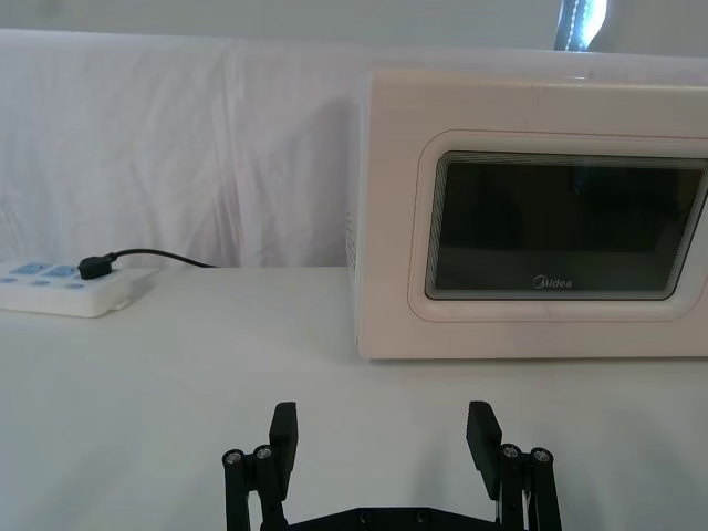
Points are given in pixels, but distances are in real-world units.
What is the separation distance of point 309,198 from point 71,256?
379 millimetres

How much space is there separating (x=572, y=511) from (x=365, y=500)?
126mm

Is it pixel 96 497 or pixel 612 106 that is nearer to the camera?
pixel 96 497

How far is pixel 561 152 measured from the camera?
332mm

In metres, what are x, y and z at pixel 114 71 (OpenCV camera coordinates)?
(-0.328, -0.262, 0.585)

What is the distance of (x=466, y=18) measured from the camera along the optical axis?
2.603 ft

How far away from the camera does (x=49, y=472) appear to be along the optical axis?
0.936ft

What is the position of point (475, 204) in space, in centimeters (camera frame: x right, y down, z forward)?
(9.3, -4.9, 34.7)

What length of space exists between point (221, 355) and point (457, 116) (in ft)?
0.98

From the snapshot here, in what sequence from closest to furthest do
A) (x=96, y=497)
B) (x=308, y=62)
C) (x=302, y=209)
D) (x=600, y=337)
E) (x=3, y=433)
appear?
(x=96, y=497)
(x=3, y=433)
(x=600, y=337)
(x=308, y=62)
(x=302, y=209)

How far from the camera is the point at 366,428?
330mm

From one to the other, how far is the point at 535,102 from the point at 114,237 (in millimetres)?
617

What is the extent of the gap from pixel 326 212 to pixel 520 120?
0.40 metres

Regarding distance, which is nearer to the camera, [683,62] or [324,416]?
[324,416]

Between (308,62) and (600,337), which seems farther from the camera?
(308,62)

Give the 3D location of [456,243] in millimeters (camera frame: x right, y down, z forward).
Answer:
(80, -18, 360)

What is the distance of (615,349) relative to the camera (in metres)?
0.41

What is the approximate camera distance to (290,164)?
2.132 ft

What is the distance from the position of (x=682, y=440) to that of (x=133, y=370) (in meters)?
0.45

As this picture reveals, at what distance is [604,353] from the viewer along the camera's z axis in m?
0.41

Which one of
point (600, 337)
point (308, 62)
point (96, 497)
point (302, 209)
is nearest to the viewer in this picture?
point (96, 497)

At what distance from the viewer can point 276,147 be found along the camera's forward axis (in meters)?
0.64

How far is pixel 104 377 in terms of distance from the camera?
0.38 meters
